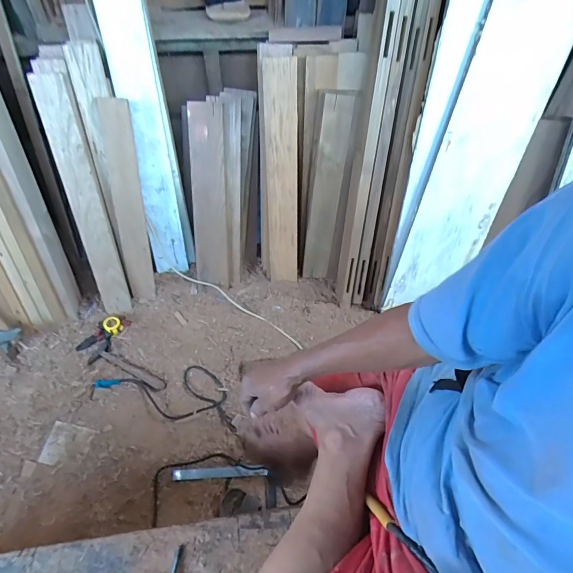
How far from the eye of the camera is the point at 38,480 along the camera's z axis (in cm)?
113.0

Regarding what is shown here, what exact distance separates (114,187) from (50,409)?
737 mm

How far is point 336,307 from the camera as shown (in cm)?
143.2

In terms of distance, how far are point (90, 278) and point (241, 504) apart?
963 mm

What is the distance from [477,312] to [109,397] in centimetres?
122.5

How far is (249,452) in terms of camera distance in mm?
1182

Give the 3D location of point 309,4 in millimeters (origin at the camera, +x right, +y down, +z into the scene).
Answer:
(70, -843, 1158)

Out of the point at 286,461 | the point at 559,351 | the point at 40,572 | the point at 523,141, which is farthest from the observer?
the point at 523,141

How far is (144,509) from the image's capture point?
1093 mm

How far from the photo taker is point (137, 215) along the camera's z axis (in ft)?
4.38

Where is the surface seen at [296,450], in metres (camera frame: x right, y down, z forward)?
(0.030, 0.483, 1.142)

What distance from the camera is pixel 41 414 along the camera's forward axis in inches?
48.12

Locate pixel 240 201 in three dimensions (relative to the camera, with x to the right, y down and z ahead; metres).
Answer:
(-0.174, -0.319, 1.461)

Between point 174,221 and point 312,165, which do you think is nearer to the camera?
point 312,165

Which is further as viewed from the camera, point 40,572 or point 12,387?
point 12,387

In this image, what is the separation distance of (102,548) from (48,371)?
37.18 inches

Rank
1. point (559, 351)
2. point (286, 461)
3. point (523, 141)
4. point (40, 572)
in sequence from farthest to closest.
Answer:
point (523, 141) > point (286, 461) > point (40, 572) > point (559, 351)

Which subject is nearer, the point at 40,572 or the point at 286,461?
the point at 40,572

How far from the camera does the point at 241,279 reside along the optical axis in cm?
154.0

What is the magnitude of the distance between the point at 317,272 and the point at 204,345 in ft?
1.74

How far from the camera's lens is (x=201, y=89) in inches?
54.55

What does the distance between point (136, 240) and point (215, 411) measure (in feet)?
2.14

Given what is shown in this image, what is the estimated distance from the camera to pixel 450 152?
1.15m
